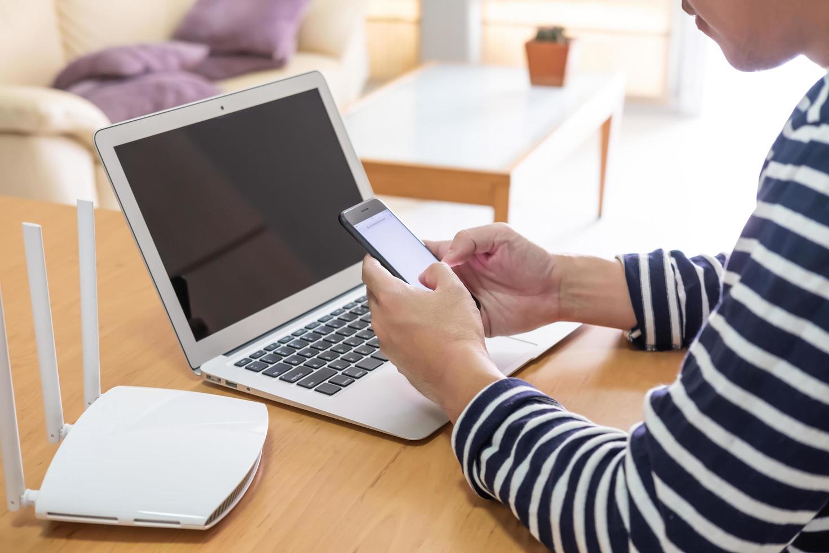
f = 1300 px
Ranking the laptop keyboard located at x=322, y=352 and the purple pillow located at x=132, y=60 by depth, the farther comes out as the purple pillow.
The distance from the smartphone located at x=388, y=240 to the laptop located at x=270, y=251 is 4.6 in.
Measured from the camera, the smartphone located at x=388, y=240 is 43.5 in away.
The laptop keyboard located at x=322, y=352 and the purple pillow located at x=132, y=60 are 76.7 in apart.
